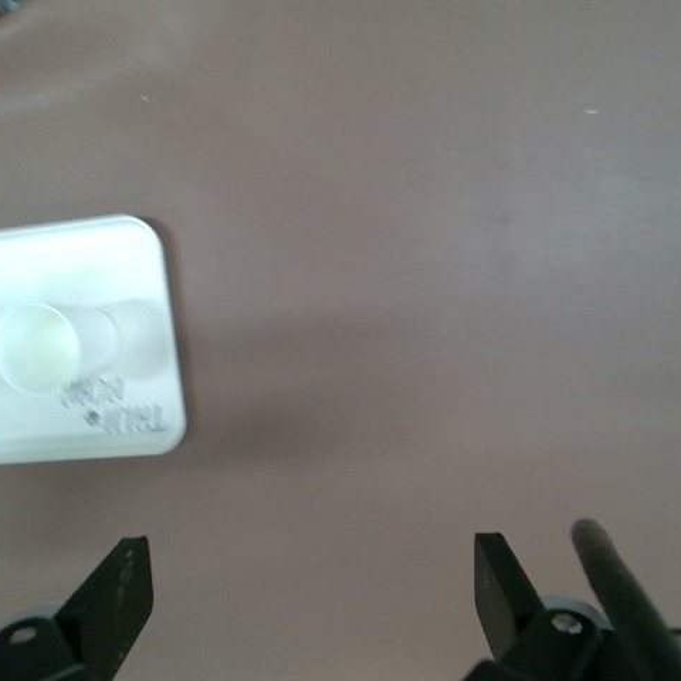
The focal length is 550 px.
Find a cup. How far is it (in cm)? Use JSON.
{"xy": [43, 346], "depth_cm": 45.6}
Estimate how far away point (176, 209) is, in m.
0.493
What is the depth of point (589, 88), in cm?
44.1
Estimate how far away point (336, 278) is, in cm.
48.4
